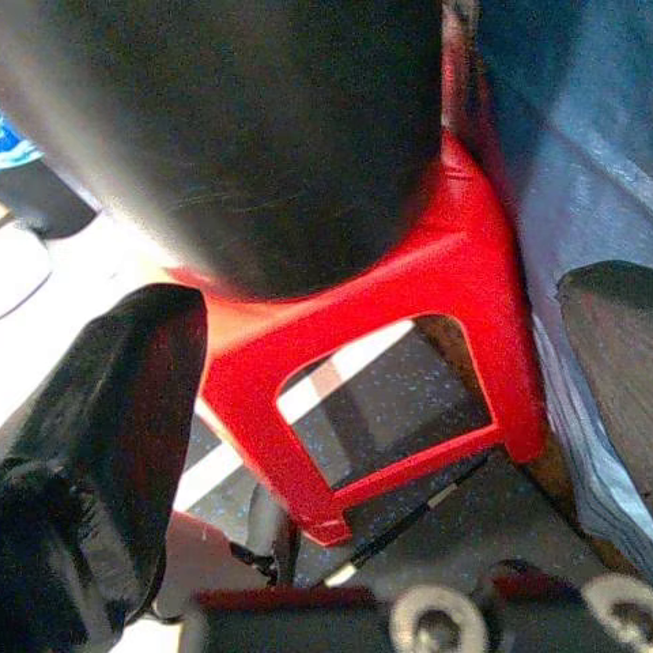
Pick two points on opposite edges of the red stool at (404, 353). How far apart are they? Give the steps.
True size ≈ 28.3 cm
Endpoints: (246, 463), (519, 275)
Size in the image = sqrt((519 - 246)^2 + (463 - 275)^2) = 331 px
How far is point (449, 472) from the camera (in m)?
0.67
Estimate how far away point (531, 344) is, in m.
0.48
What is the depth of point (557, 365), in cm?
44.8
